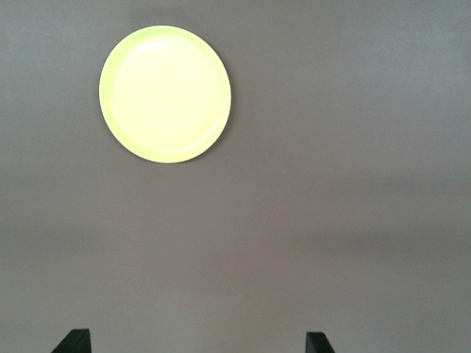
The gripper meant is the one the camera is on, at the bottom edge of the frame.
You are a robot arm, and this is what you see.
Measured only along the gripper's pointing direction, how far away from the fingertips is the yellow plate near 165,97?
The yellow plate near 165,97: 38.7 cm.
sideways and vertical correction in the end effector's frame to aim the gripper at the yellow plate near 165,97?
Shift 7.3 cm to the left and 17.6 cm up.
